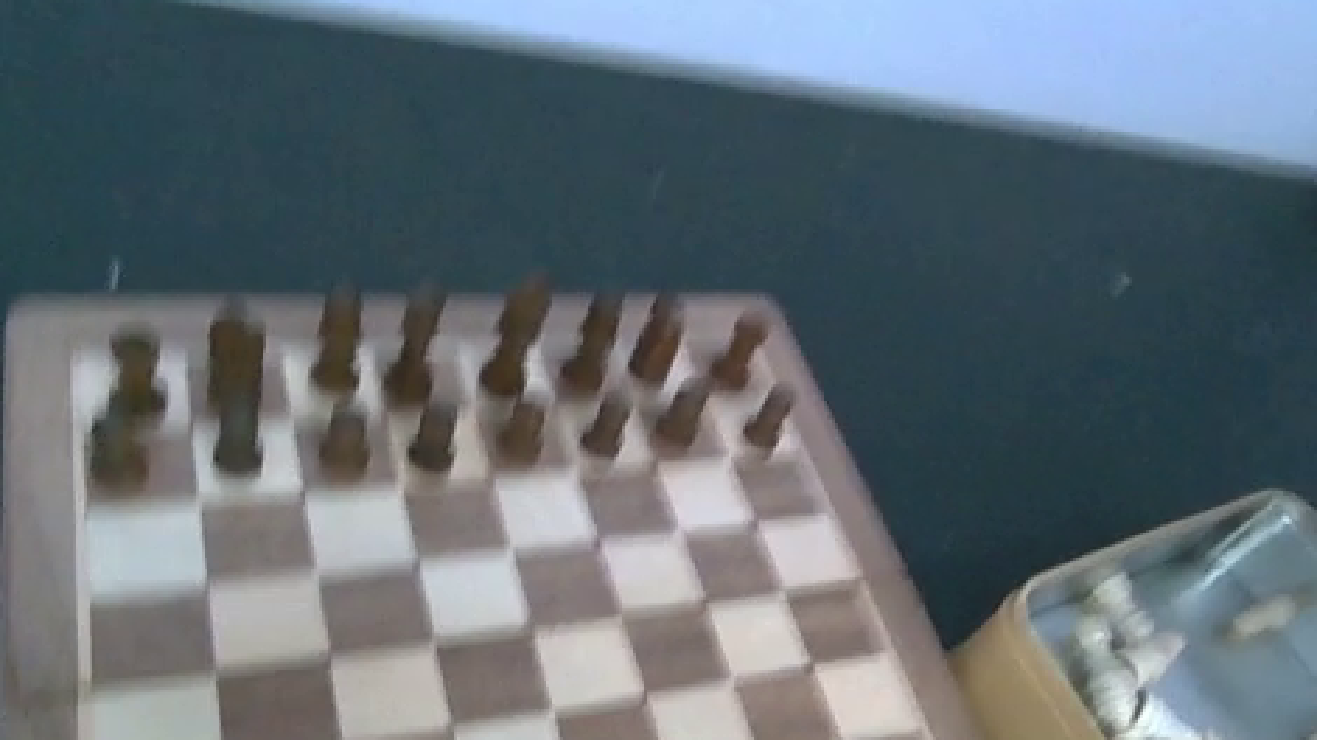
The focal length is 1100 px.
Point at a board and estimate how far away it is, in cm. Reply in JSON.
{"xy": [522, 704], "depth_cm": 32.9}
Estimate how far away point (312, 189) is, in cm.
46.7
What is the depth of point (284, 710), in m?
0.304
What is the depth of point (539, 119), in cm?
55.0
